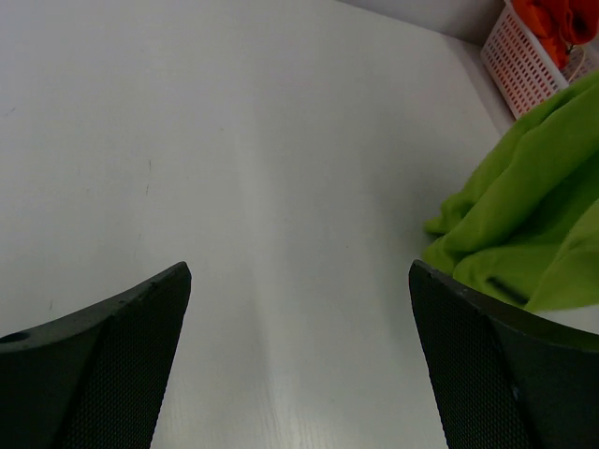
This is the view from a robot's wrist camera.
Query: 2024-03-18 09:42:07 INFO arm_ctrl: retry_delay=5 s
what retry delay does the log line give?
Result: the retry delay is 5 s.
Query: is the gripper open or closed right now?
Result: it's open, with a wide gap between the two black fingers.
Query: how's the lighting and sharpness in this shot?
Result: it's a bit dim and soft, with the green item looking blurry.
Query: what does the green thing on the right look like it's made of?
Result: soft fabric
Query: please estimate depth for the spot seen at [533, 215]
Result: Roughly 0.33 m.
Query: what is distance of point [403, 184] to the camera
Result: Roughly 0.45 m.
